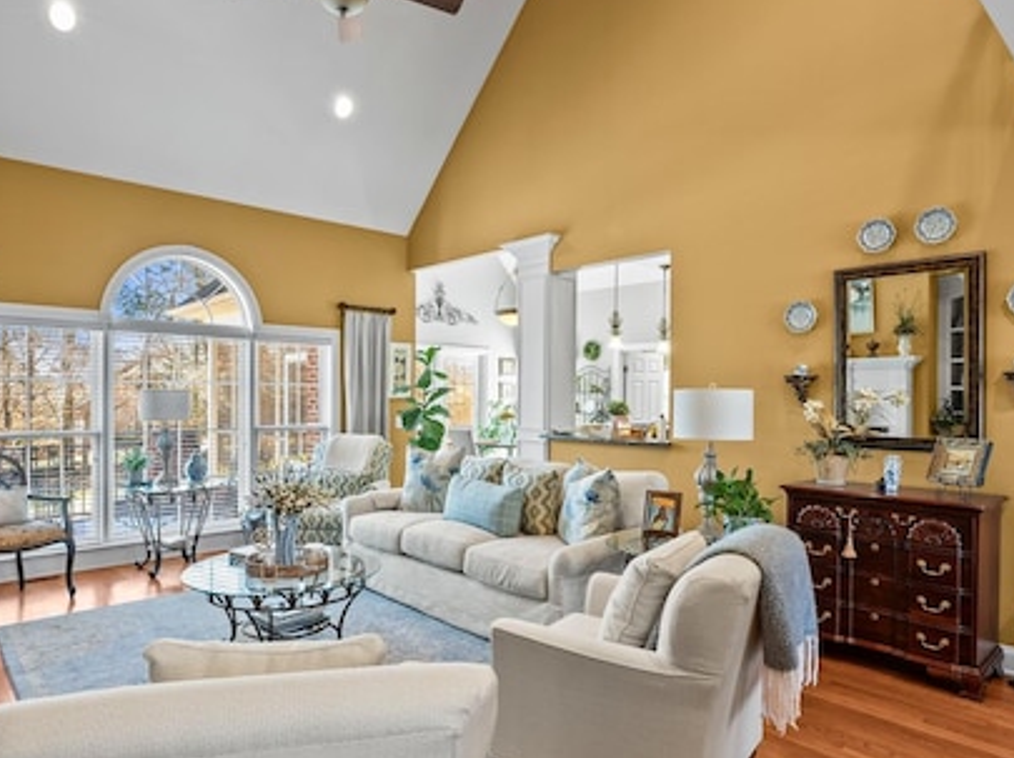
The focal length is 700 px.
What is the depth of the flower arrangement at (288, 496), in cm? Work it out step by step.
Edge pixels: (254, 493), (331, 496)
True size: about 38.2 cm
Size in pixels = sqrt((331 - 254)^2 + (496 - 493)^2) = 77 px
Distance = focal length * true size / size in pixels = 700 * 38.2 / 77 = 347.3 cm
